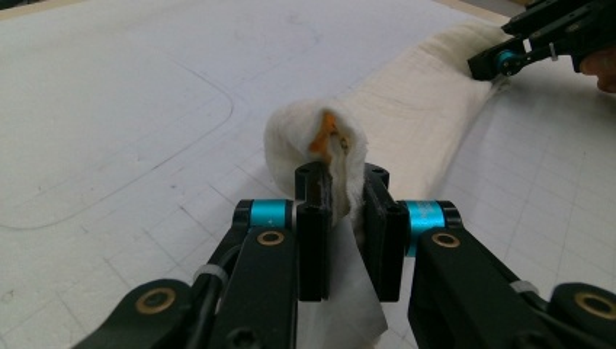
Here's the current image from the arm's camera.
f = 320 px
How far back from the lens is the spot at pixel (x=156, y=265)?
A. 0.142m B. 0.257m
A
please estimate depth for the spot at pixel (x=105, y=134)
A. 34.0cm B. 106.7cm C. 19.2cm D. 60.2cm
C
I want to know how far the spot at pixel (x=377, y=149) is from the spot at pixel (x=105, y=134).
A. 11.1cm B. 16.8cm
B
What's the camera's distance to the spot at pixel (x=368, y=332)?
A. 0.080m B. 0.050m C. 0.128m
A
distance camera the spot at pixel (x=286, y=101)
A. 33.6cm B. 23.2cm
B
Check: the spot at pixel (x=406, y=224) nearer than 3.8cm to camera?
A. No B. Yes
A
